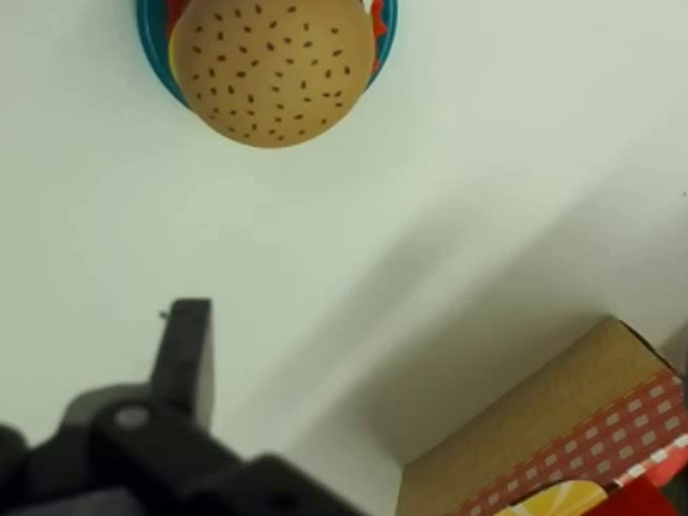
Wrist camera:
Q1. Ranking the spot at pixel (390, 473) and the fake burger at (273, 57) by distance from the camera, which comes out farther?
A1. That's the spot at pixel (390, 473).

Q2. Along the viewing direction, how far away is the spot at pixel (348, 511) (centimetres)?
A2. Around 9.3 cm.

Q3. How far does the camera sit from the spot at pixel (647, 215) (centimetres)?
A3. The depth is 41.1 cm.

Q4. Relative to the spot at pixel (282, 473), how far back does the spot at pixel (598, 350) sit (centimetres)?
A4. About 33.0 cm further away.

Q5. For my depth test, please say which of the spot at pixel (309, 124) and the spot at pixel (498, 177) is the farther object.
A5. The spot at pixel (498, 177), by depth.

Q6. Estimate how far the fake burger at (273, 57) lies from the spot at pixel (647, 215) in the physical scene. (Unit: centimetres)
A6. 21.1 cm

